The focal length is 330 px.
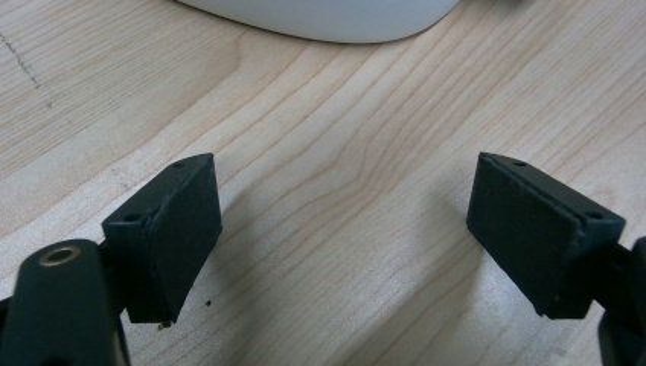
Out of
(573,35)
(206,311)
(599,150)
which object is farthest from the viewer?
(573,35)

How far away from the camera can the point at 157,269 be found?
0.063 m

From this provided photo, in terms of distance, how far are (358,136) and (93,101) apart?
3.80 inches

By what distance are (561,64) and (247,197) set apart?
0.130m

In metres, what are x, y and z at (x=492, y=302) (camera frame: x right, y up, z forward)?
(0.049, -0.034, 0.094)

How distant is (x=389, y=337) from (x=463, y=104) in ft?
0.275

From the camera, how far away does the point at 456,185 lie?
108 millimetres

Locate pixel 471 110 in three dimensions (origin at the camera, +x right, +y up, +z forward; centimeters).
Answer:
(5.4, 2.6, 11.9)

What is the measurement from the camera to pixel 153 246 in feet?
0.202

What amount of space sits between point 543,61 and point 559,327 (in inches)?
3.82

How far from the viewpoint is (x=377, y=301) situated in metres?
0.094

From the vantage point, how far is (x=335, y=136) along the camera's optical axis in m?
0.114

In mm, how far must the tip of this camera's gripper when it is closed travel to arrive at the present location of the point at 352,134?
19

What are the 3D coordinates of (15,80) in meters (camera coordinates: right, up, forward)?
(-0.114, 0.038, 0.122)

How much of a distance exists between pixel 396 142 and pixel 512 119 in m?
0.044

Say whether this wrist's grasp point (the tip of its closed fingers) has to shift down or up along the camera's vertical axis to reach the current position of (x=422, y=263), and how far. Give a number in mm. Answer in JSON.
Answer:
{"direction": "down", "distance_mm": 22}

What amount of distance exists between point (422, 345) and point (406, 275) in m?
0.019

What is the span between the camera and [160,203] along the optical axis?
66 millimetres

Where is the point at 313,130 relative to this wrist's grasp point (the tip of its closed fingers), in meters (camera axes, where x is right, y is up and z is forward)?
(-0.013, 0.020, 0.004)

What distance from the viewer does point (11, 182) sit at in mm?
107

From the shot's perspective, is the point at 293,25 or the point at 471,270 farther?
the point at 293,25

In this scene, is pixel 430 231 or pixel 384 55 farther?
pixel 384 55

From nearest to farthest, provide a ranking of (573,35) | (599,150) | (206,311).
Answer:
(206,311) → (599,150) → (573,35)

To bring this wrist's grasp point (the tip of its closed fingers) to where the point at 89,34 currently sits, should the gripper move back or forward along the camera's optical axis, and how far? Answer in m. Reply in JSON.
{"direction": "forward", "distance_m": 0.020}

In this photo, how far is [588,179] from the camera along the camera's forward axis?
109 mm

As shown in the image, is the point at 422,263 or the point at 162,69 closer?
the point at 422,263

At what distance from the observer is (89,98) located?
0.119m
